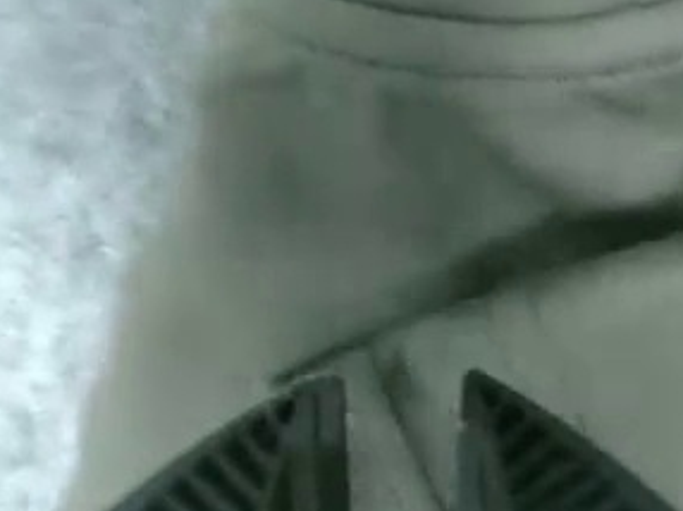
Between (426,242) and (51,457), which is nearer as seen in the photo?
(426,242)

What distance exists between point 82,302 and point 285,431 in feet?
0.266

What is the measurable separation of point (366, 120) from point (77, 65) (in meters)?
0.058

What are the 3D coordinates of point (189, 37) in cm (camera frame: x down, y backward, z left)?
(-3.6, -17.8, 2.5)

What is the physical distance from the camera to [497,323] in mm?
151

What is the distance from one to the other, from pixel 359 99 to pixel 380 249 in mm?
22

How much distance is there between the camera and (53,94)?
0.608 ft

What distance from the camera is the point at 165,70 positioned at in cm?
18.0

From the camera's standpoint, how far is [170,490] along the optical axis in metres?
0.110

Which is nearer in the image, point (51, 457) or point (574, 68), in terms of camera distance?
point (574, 68)

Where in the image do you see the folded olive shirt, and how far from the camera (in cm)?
[650,342], 14.7 cm

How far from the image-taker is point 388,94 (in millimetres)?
152

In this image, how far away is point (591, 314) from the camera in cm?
14.8

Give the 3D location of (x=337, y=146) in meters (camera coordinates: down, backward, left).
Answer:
(-0.016, -0.155, 0.001)

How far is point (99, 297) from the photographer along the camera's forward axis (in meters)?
0.191

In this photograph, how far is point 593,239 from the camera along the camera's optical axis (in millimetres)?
149

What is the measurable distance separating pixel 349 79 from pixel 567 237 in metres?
0.038
